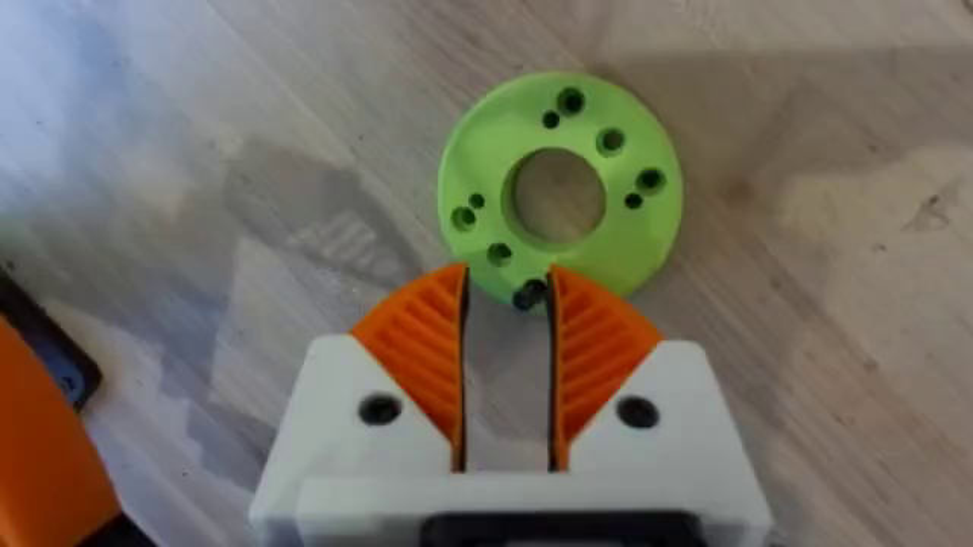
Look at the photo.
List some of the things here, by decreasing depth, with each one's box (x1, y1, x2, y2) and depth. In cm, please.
1. black plastic part: [0, 272, 102, 410]; 28.6 cm
2. black plastic part: [512, 280, 547, 311]; 21.1 cm
3. green ring: [438, 73, 683, 302]; 19.1 cm

